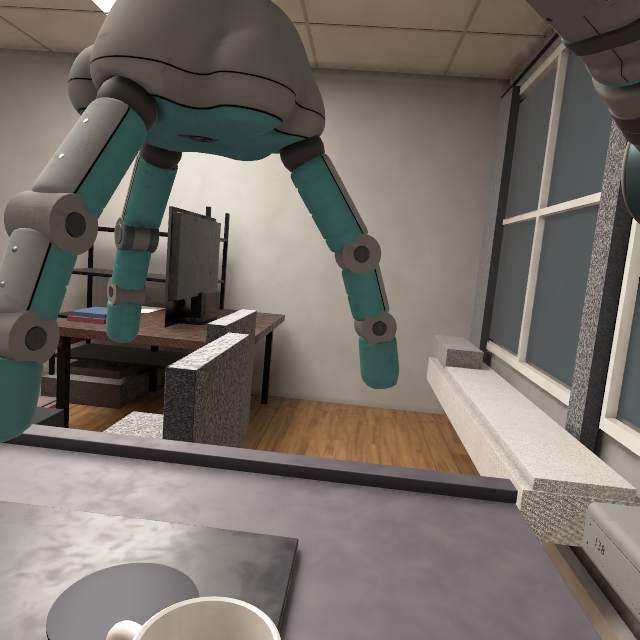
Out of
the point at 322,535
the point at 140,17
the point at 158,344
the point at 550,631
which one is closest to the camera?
the point at 140,17

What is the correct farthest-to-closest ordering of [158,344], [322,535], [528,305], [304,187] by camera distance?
[528,305] > [158,344] > [322,535] > [304,187]

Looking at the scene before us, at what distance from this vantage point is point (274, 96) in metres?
0.208

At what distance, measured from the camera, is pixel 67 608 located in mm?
414

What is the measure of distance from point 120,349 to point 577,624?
13.294 ft

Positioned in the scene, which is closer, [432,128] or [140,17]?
[140,17]

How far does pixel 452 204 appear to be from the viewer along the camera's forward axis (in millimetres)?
4016

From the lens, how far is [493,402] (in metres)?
2.341

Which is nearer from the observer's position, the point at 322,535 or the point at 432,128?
the point at 322,535

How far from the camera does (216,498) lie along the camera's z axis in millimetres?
652

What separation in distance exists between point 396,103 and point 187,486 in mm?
3888

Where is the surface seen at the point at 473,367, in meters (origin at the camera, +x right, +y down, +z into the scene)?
(0.944, 0.292, 3.089)

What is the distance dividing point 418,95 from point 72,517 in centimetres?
405.8

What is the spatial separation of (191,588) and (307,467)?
0.294 metres

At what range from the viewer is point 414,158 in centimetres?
399.8

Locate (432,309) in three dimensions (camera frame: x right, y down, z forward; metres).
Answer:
(0.925, -0.086, 4.126)

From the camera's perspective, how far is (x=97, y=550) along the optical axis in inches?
19.72

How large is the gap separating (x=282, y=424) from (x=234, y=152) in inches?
136.70

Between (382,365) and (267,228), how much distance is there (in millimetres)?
3988

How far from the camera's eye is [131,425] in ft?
6.313

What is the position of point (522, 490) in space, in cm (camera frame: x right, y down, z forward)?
(61.2, 51.5, 151.7)

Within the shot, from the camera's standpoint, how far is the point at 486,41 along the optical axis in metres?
3.268

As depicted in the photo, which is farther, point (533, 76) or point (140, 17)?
point (533, 76)
